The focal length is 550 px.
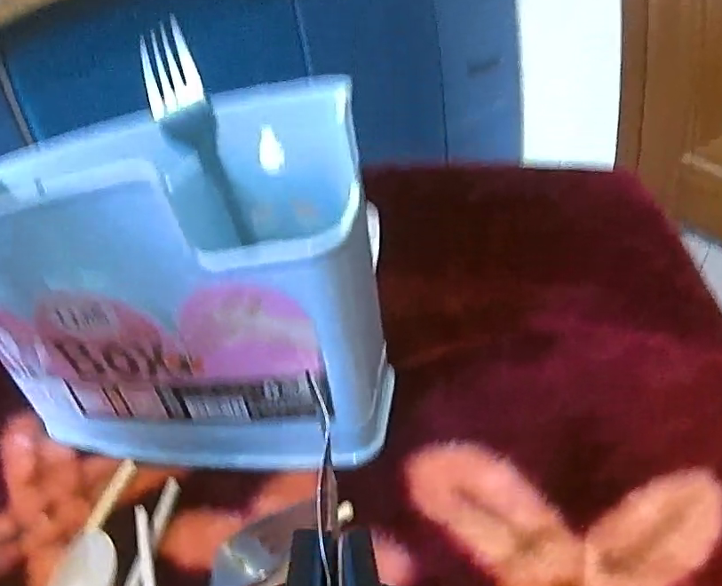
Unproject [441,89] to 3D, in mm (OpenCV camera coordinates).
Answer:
(189, -482, 1207)

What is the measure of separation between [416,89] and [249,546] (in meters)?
1.116

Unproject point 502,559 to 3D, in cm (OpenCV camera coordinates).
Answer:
(5.3, 9.5, 17.7)

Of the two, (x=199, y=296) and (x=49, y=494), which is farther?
(x=49, y=494)

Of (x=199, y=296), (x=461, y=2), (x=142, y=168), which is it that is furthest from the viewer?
(x=461, y=2)

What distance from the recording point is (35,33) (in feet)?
1.779

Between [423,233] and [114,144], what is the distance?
0.704ft

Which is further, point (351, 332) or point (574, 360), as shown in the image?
point (574, 360)

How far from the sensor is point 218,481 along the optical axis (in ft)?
0.734

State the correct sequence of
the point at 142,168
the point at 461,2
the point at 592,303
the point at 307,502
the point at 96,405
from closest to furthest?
the point at 142,168
the point at 307,502
the point at 96,405
the point at 592,303
the point at 461,2

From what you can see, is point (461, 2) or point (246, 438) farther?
point (461, 2)

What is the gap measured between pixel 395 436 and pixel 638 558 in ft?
0.386

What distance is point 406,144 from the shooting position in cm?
117.6

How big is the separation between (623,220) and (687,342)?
0.423 feet

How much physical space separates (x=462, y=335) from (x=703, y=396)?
0.431 feet

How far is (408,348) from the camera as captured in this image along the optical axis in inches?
11.07

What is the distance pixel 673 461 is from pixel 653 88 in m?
1.330

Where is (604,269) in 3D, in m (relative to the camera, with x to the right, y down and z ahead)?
(0.151, -0.020, 0.317)

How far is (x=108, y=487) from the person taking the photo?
225mm

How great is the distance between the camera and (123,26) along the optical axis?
63.2cm

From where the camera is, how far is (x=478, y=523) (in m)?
0.193

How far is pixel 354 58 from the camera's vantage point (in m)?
0.977

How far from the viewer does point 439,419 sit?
0.240 meters
